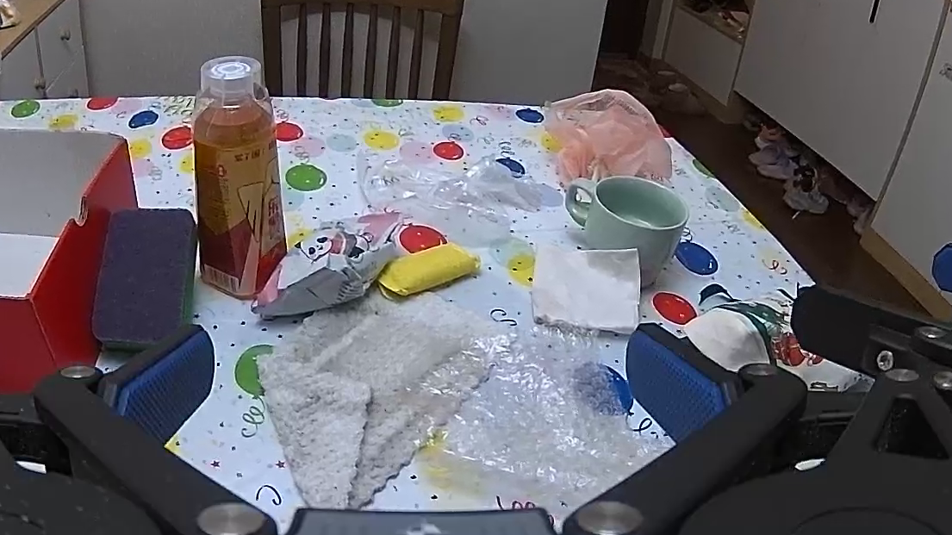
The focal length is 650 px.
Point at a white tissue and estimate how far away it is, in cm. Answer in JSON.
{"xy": [588, 298], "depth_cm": 50.3}
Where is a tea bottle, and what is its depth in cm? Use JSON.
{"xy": [239, 189], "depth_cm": 44.4}
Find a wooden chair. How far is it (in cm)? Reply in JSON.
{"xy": [364, 34], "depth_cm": 143.8}
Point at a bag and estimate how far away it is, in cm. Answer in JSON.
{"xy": [609, 137], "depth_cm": 64.1}
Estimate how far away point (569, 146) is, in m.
0.676
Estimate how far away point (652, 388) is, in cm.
11.9
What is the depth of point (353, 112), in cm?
79.4
